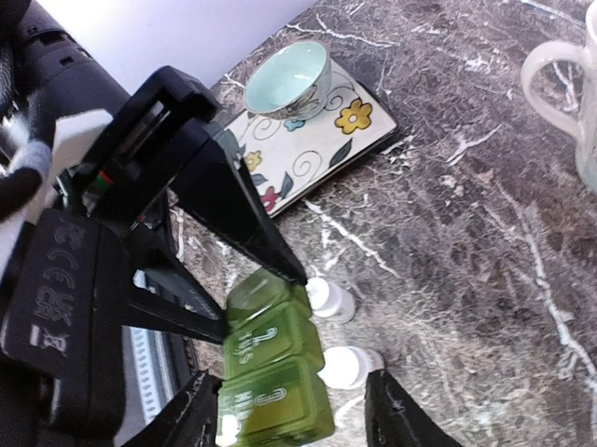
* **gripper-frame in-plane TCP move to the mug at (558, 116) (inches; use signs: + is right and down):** 7.5, -3.4
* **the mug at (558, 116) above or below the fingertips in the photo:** above
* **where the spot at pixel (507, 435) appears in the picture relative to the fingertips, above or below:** below
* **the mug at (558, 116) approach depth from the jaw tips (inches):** 4.7
